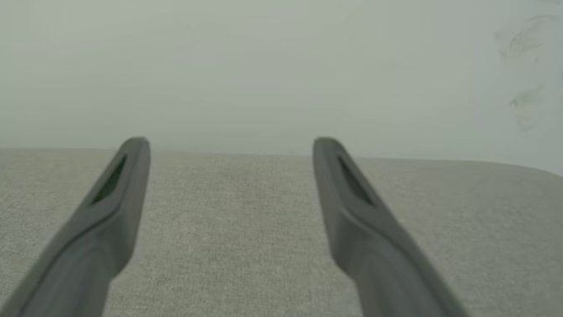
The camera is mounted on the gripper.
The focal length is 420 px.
1. I need to know: is the surface at 64,140 over 53 centimetres from the camera?
Yes
2. Quick sanity check: the surface at 51,73 more than 50 centimetres out from the camera?
Yes
3. Along the viewing direction, how far away is the surface at 163,28? Use centimetres. Round it.
62 centimetres
